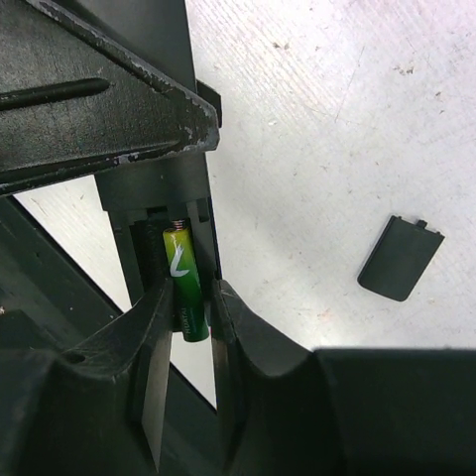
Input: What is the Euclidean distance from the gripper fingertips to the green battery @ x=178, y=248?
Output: Around 0.7 inches to the green battery @ x=178, y=248.
